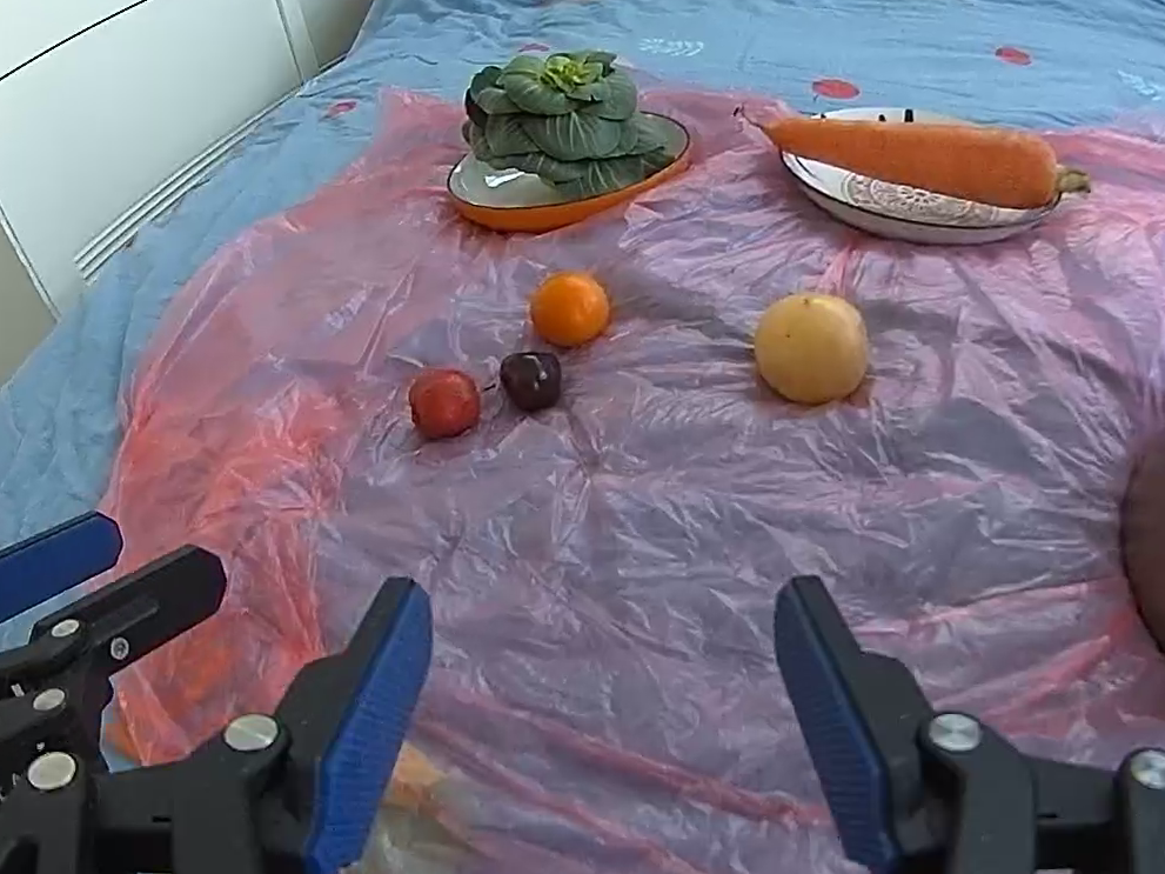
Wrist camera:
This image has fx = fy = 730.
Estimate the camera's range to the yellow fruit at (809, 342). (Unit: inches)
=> Depth: 11.6 in.
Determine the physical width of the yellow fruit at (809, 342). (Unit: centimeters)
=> Just about 4.9 cm.
